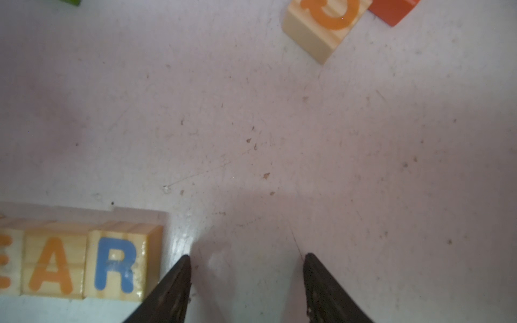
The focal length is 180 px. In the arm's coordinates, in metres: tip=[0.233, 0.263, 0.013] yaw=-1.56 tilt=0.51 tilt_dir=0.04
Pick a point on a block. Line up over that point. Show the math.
Block: pixel (124, 245)
Where the gripper would land: (251, 259)
Error right in the image: about -0.063 m
Error up in the image: about 0.012 m
Image right, in the arm's axes = (cos(yaw), sin(yaw)) = (cos(-1.56), sin(-1.56)) = (0.011, -1.000)
Image up, in the arm's axes = (-sin(yaw), cos(yaw)) = (1.000, 0.011)
Move = error right * image right + error up * image up = -0.063 * (0.011, -1.000) + 0.012 * (1.000, 0.011) = (0.011, 0.063) m
Target = tip + move = (0.233, 0.263) + (0.011, 0.063) = (0.244, 0.326) m
Distance to move = sqrt(0.011^2 + 0.063^2) = 0.064 m
Lined up to begin with (within 0.02 m)? 0.064 >= 0.02, so no
